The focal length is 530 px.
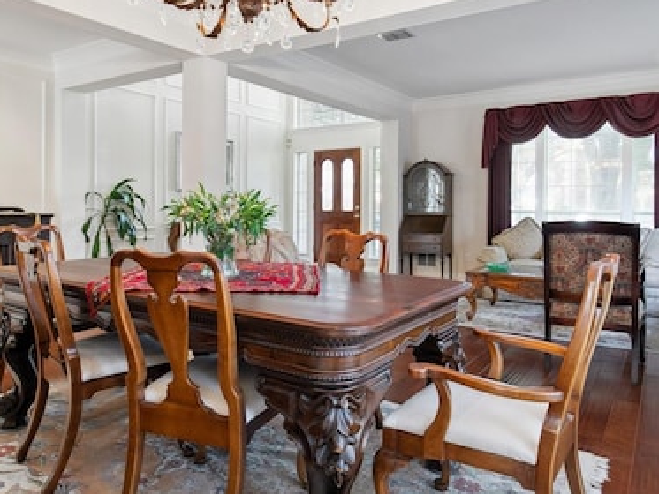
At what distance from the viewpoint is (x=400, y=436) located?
5.66ft

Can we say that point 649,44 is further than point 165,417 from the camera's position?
Yes

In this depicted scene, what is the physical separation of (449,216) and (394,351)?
18.8 feet

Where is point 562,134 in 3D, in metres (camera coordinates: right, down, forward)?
(2.85, -1.40, 6.47)

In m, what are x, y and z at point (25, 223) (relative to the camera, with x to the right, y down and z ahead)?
(-2.76, -0.23, 4.66)

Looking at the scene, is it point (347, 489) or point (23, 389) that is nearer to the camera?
point (347, 489)

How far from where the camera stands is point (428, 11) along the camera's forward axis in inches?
123

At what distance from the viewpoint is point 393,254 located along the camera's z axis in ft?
24.2

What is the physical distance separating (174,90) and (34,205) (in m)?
2.18

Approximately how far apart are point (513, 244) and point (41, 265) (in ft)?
18.0

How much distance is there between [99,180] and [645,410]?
5.42 m

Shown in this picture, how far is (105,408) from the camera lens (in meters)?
2.89

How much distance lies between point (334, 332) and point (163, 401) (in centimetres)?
69

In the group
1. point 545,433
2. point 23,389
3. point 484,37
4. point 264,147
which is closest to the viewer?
point 545,433

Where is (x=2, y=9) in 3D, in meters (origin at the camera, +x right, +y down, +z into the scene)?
(-2.57, -1.86, 3.87)

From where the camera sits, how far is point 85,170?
5.66 metres

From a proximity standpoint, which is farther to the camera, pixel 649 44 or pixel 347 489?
pixel 649 44

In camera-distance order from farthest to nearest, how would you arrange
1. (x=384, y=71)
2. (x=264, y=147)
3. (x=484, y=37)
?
(x=264, y=147)
(x=384, y=71)
(x=484, y=37)

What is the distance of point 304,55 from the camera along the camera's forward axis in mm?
5073

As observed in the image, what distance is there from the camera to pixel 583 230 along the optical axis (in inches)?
149

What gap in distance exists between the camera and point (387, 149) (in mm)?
7283

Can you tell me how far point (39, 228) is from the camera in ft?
9.36

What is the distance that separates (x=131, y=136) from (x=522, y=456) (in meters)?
5.70
